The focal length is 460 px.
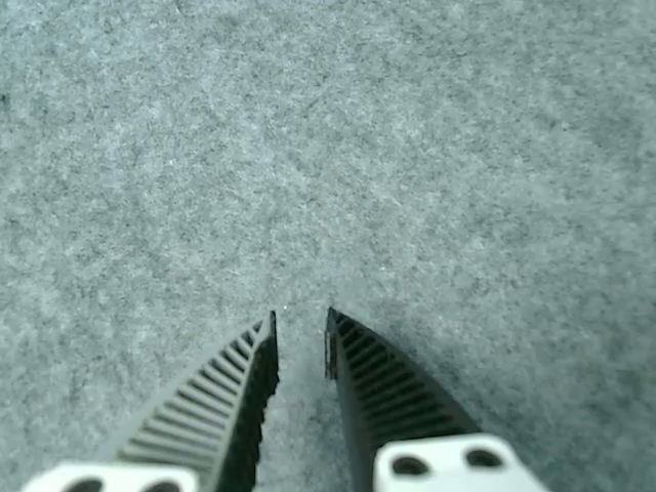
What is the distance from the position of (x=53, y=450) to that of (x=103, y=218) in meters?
0.09

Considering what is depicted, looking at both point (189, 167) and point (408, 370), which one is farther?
point (189, 167)

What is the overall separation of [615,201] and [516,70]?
63 mm

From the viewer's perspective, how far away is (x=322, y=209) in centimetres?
17.8

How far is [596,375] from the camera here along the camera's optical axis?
158mm

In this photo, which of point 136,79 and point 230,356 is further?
point 136,79

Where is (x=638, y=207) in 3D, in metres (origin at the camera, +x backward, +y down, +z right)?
(-0.170, -0.012, 0.117)

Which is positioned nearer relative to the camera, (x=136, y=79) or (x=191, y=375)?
(x=191, y=375)

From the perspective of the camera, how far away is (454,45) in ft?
0.62

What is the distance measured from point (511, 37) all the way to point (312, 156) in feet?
0.31

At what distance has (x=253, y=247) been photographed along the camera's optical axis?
176 mm

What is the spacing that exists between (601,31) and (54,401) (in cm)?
25.2

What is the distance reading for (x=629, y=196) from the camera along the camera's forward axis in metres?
0.17

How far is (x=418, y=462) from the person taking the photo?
0.235ft

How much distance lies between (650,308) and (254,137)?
15.7 centimetres

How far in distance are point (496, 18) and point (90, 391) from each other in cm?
21.3

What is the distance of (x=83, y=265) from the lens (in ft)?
0.59

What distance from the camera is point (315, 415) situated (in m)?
0.16

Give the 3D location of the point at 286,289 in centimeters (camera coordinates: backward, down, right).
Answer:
(-17.2, 1.8, -1.1)

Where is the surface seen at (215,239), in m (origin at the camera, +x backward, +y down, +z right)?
(-0.178, 0.000, -0.039)

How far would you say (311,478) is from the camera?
157mm
